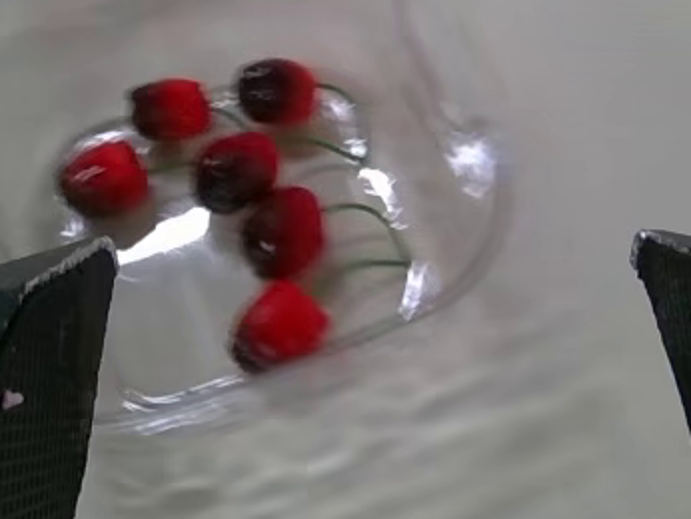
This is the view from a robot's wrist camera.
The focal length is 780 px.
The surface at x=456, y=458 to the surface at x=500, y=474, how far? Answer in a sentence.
The 3D distance between the surface at x=456, y=458 and the surface at x=500, y=474 comes to 0.6 inches.
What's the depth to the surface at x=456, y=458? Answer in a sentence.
The camera sees the surface at x=456, y=458 at a depth of 10.2 inches.
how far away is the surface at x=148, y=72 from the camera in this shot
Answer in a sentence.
The camera is separated from the surface at x=148, y=72 by 12.3 inches.
